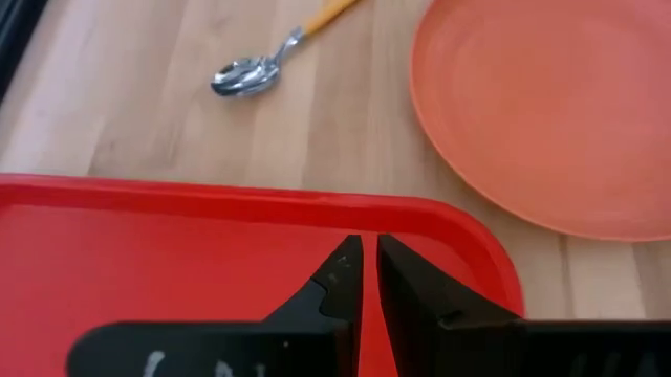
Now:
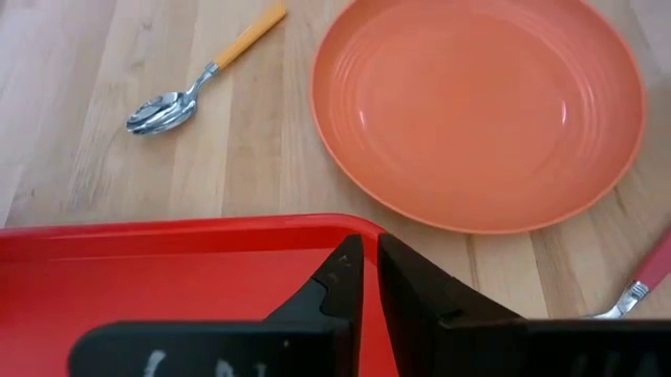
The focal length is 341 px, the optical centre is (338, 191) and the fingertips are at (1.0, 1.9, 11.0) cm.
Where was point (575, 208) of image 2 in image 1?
out of view
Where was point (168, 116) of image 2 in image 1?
[250, 80]
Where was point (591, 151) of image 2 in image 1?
out of view
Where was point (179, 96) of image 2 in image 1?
[263, 60]
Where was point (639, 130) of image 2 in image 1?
out of view
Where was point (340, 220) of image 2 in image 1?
[425, 205]
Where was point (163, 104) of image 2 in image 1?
[247, 67]
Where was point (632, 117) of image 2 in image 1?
out of view
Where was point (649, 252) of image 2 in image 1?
out of view
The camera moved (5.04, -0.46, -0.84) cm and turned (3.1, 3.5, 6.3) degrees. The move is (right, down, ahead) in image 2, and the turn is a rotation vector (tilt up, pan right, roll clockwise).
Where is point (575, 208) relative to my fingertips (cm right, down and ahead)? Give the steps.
In image 1: out of view, so can't triangulate
Estimated depth: about 22.8 cm
Right of the camera: about 16.1 cm
Down from the camera: about 1.2 cm
From the fingertips = (right, down, depth) - fingertips = (16.1, 1.2, 22.8) - (1.0, 1.9, 11.0) = (15.1, -0.7, 11.8) cm
Between the fingers? no
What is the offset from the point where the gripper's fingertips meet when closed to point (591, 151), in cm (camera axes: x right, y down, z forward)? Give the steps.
In image 1: out of view, so can't triangulate
Estimated depth: about 25.8 cm
Right of the camera: about 19.5 cm
Down from the camera: about -3.1 cm
From the fingertips = (right, down, depth) - fingertips = (19.5, -3.1, 25.8) - (1.0, 1.9, 11.0) = (18.5, -5.0, 14.8) cm
Between the fingers? no
